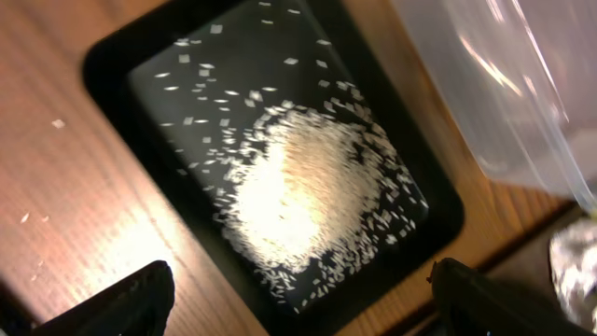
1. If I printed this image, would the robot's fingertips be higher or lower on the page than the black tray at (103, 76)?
Lower.
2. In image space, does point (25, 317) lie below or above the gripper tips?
Below.
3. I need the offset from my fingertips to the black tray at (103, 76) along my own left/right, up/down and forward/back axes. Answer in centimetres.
14.1 centimeters to the left, 3.7 centimeters up, 15.2 centimeters forward.
